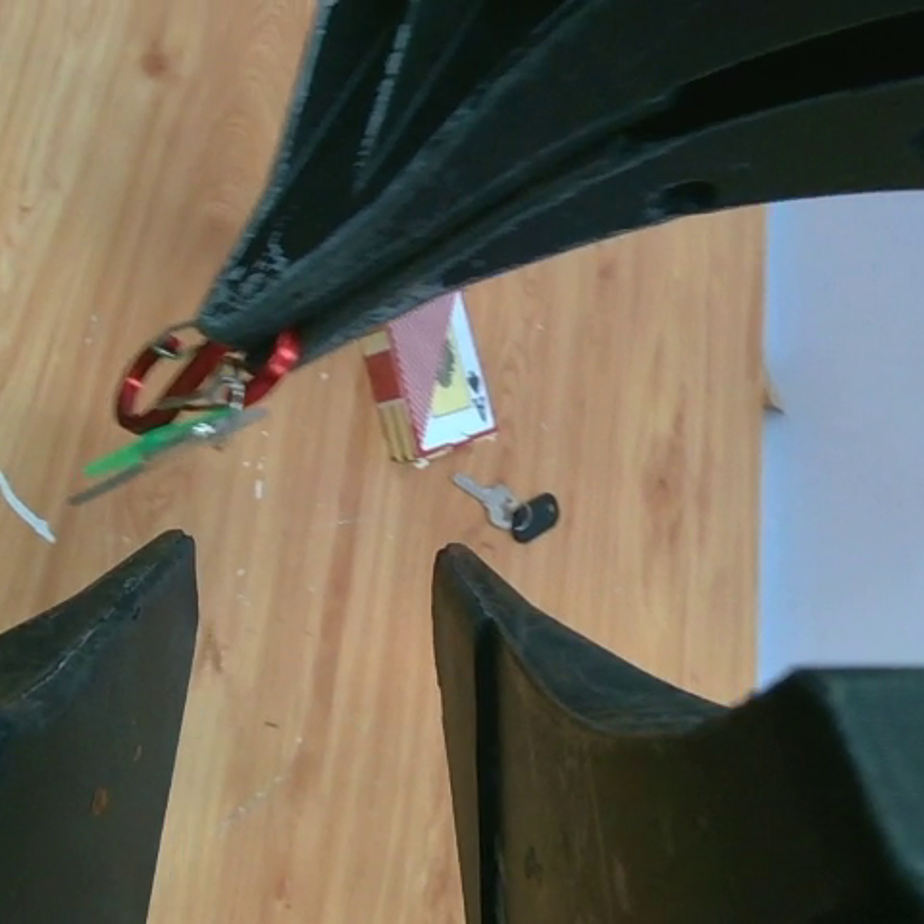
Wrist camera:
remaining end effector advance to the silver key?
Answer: 210mm
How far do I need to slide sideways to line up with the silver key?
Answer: 95mm to the right
